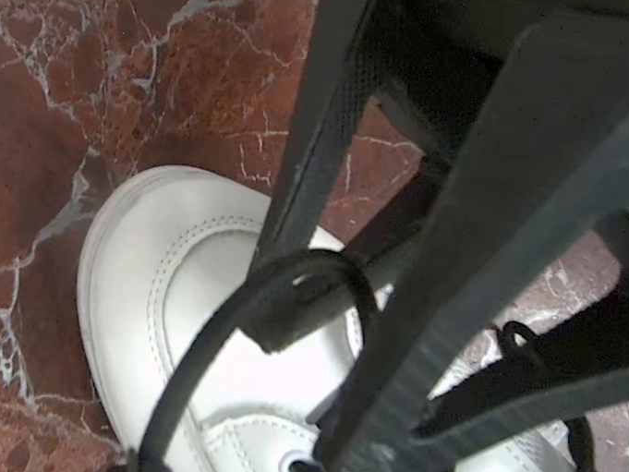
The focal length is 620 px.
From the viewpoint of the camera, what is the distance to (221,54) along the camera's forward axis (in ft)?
0.74

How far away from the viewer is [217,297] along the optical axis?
171mm

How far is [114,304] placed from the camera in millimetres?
166

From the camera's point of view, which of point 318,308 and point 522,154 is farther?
point 318,308

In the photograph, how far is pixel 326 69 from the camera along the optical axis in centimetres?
13.9

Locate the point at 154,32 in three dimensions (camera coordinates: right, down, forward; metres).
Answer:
(-0.058, -0.070, 0.218)

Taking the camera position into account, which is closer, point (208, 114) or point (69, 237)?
point (69, 237)

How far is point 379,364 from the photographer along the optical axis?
0.11m

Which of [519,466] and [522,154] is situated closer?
[522,154]

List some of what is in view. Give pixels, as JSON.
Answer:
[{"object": "black lace", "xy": [209, 341]}]

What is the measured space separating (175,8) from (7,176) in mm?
85

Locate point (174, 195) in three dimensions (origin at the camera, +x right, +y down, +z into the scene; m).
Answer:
(-0.040, -0.011, 0.175)

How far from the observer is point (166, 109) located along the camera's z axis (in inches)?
8.56

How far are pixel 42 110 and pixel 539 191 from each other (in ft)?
0.54

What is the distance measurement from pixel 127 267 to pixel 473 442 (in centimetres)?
8.9

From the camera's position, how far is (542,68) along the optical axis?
98 millimetres

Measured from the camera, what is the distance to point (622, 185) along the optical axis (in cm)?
9.6
